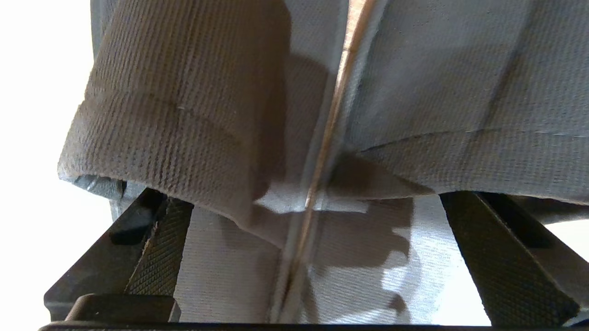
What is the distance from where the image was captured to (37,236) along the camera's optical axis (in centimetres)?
13.6

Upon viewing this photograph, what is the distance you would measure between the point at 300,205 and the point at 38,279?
0.434 feet

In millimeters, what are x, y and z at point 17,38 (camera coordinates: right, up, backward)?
(-113, 52, -120)

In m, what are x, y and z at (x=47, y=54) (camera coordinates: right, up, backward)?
(-0.103, 0.046, -0.122)

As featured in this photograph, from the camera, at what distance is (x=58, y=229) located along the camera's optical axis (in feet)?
0.45

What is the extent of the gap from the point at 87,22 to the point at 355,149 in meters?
0.12

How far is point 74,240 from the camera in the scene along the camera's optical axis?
13.8 cm

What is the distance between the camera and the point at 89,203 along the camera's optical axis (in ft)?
0.44

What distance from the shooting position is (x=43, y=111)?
4.95 inches

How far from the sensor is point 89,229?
0.14 m

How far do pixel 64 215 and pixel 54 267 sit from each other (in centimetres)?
2.7

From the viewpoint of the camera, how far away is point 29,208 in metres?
0.13

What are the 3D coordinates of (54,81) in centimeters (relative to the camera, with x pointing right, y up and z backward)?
(-10.2, 3.6, -12.4)

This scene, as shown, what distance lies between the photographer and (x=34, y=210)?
134mm

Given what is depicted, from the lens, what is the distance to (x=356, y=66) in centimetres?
11.0
